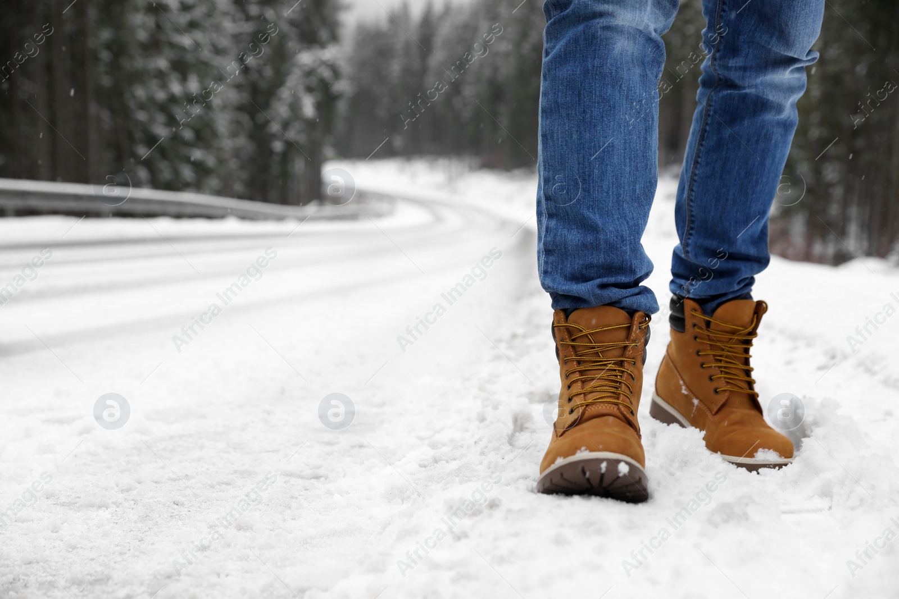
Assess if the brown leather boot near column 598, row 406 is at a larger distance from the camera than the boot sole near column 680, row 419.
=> no
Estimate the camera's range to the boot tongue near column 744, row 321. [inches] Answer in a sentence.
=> The depth of the boot tongue near column 744, row 321 is 31.0 inches.
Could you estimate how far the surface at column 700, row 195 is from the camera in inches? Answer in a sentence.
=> The surface at column 700, row 195 appears at a camera distance of 33.3 inches.
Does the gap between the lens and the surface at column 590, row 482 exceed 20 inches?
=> yes
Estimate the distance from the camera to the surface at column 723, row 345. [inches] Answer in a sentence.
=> The surface at column 723, row 345 is at a depth of 30.8 inches.
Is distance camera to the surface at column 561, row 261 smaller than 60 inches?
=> yes
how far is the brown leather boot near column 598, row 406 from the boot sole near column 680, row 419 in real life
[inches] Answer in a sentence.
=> The brown leather boot near column 598, row 406 lies at a distance from the boot sole near column 680, row 419 of about 7.6 inches.
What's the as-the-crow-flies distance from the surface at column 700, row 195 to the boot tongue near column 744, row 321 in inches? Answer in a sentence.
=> distance from the surface at column 700, row 195 to the boot tongue near column 744, row 321 is roughly 6.5 inches
